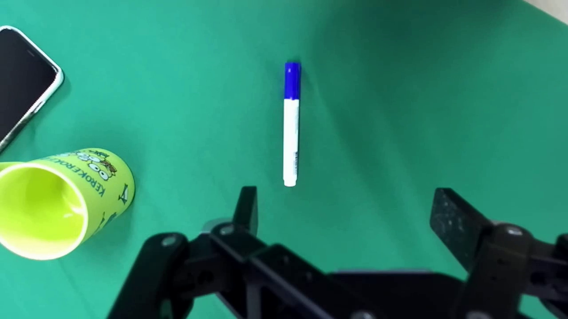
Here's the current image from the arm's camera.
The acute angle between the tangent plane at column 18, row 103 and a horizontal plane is 1 deg.
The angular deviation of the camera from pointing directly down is 11 deg.
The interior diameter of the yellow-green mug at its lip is 8.2 centimetres.
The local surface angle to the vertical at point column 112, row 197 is 1 deg.
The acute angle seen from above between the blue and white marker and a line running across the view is 89 deg.
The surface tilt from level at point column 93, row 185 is 90 deg.
